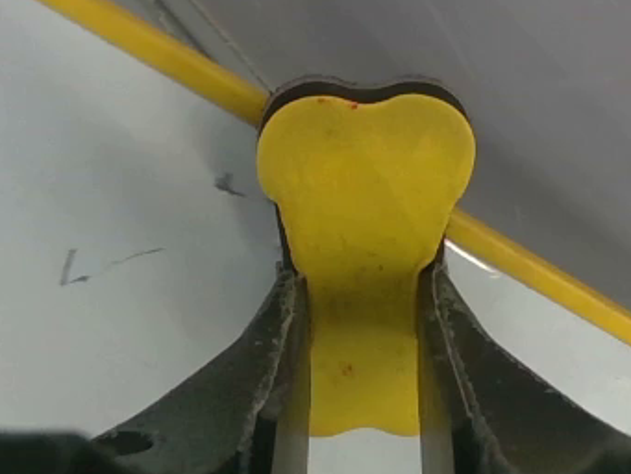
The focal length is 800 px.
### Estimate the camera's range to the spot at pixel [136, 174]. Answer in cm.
Its depth is about 15.7 cm.

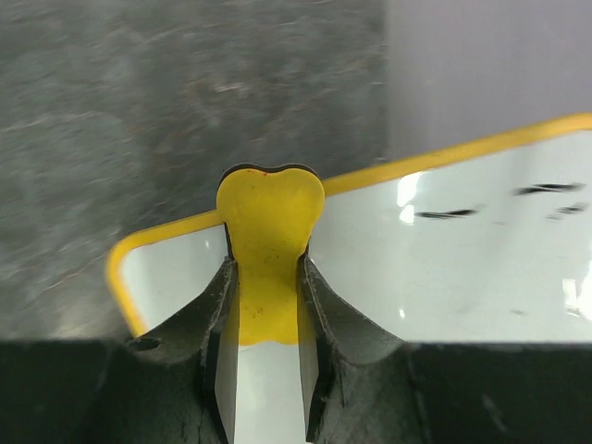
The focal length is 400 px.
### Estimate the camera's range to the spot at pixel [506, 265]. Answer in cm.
Its depth is about 15.6 cm.

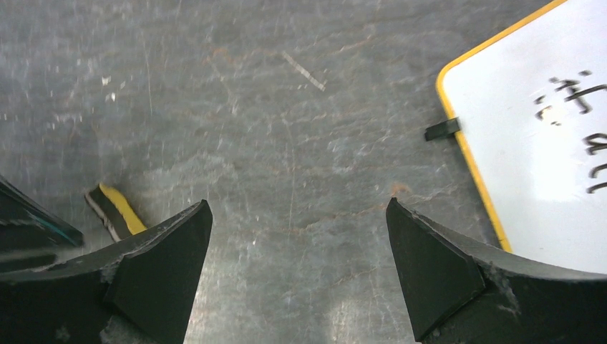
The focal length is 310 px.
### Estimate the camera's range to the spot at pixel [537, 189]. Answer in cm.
Its depth is about 25.7 cm.

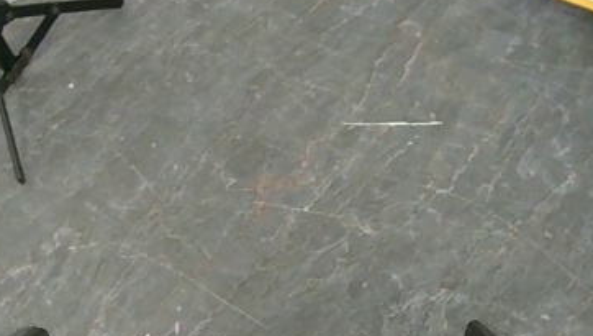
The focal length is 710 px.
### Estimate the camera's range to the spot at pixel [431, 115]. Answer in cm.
Its depth is about 51.7 cm.

